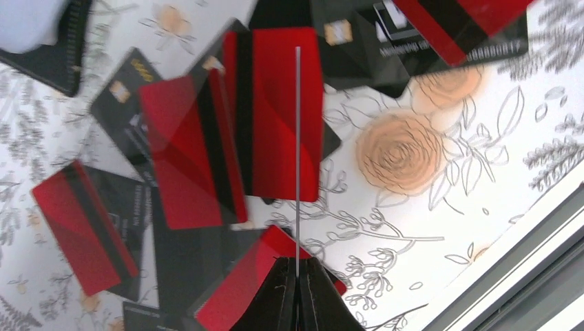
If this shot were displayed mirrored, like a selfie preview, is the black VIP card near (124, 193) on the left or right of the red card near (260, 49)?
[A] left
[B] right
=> B
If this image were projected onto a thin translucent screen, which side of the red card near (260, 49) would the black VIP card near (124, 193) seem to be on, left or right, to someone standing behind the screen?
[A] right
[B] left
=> A
